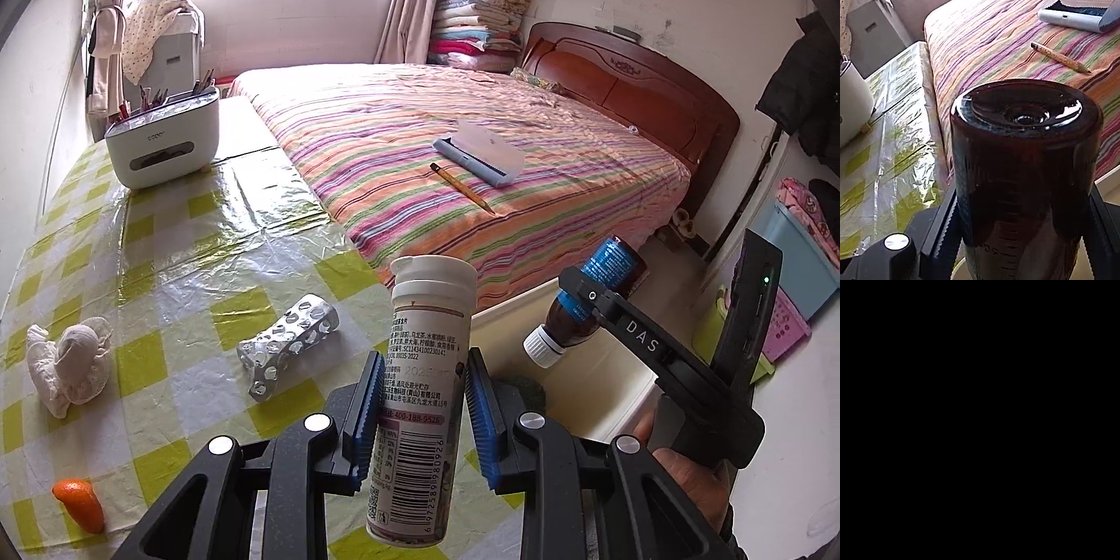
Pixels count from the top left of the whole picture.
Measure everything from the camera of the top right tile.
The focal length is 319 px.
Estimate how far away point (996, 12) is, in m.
0.76
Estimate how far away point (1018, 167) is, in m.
0.07
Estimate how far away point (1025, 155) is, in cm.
7.4
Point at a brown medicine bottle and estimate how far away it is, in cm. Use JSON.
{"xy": [1022, 194], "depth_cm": 7.8}
